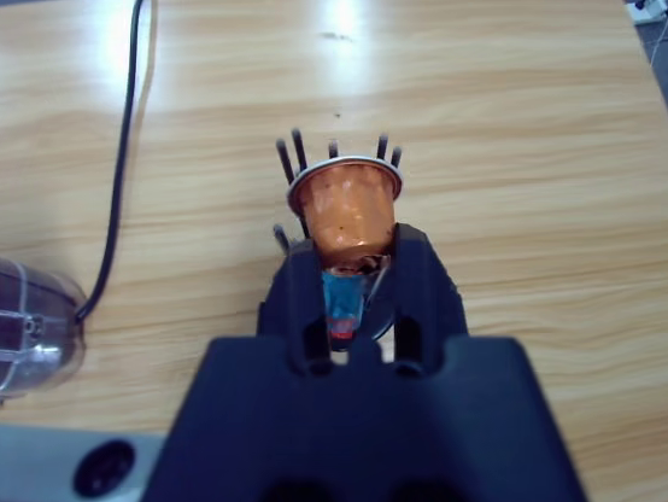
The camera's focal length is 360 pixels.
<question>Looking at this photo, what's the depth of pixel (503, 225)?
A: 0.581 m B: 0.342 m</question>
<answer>B</answer>
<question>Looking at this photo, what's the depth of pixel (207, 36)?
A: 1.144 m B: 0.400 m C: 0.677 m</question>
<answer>B</answer>
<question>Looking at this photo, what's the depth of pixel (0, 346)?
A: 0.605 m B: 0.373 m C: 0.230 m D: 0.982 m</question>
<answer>C</answer>
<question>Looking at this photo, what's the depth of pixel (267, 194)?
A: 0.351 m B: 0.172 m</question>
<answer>A</answer>
